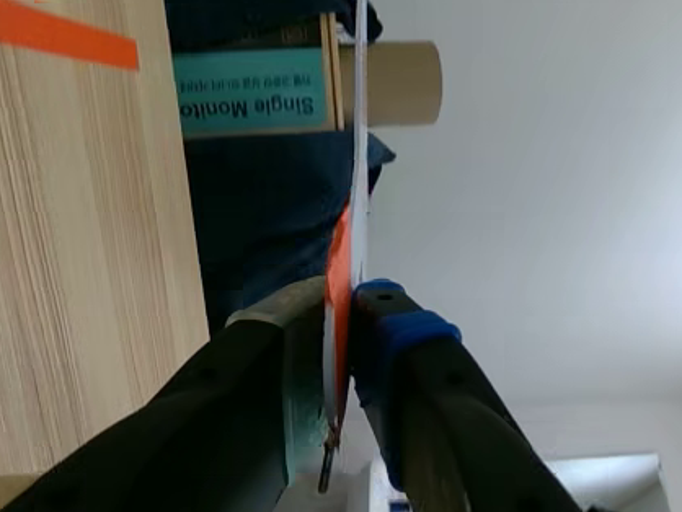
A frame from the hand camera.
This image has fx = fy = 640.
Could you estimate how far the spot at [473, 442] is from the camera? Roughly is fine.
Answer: 3 in
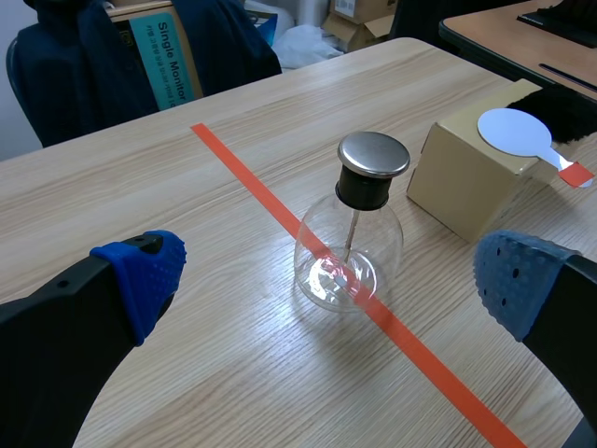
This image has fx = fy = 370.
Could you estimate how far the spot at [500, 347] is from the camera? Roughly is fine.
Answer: 13 in
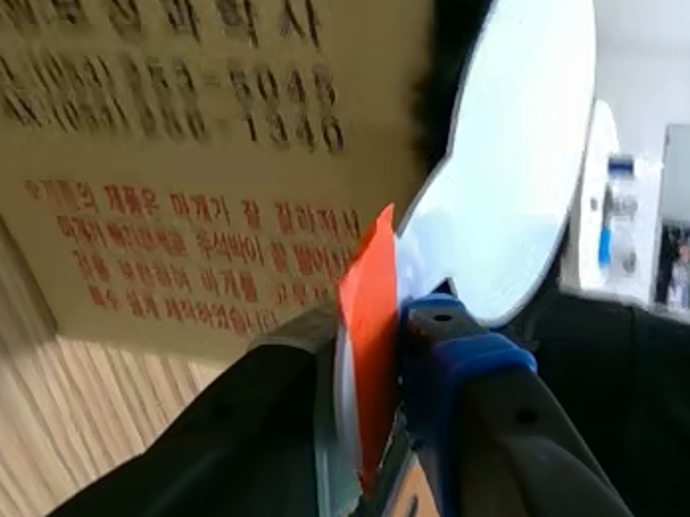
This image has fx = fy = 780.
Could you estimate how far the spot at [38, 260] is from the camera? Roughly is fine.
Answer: 7 in
